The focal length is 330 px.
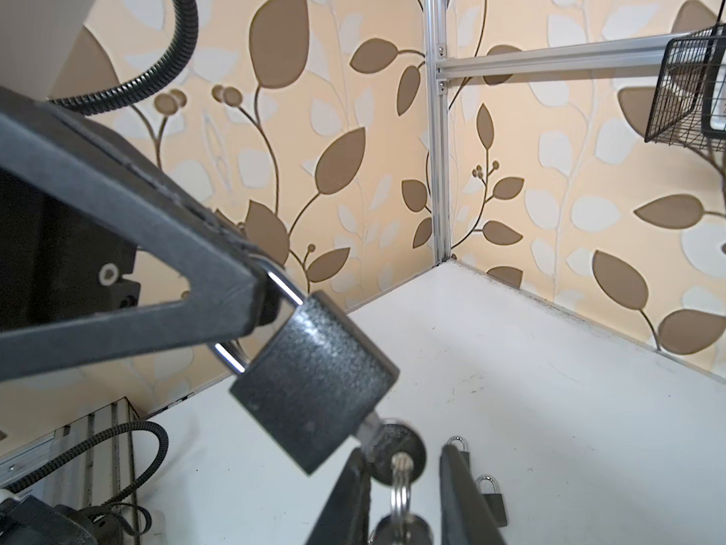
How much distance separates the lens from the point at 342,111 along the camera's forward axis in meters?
0.662

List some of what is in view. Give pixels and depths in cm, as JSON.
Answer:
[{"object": "dangling spare key", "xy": [401, 541], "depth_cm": 7.5}]

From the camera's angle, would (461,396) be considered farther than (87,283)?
Yes

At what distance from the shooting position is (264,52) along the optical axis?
565 millimetres

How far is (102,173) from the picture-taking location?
0.079 metres

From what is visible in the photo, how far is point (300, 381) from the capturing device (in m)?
0.079

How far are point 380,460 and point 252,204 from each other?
606 millimetres

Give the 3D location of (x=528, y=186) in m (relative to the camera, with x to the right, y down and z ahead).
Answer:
(0.335, -0.162, 0.633)

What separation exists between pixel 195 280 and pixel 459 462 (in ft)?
0.245

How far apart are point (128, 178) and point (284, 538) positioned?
426mm

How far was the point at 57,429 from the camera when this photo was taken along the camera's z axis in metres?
0.588

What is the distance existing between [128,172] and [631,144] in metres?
0.621

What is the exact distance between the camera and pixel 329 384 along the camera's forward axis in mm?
78

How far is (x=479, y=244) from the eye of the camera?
0.797 metres

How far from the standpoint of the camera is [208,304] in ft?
0.261

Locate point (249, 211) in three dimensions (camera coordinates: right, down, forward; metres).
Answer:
(-0.197, -0.103, 0.632)

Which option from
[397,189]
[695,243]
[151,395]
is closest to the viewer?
[695,243]

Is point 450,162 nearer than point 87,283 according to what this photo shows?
No
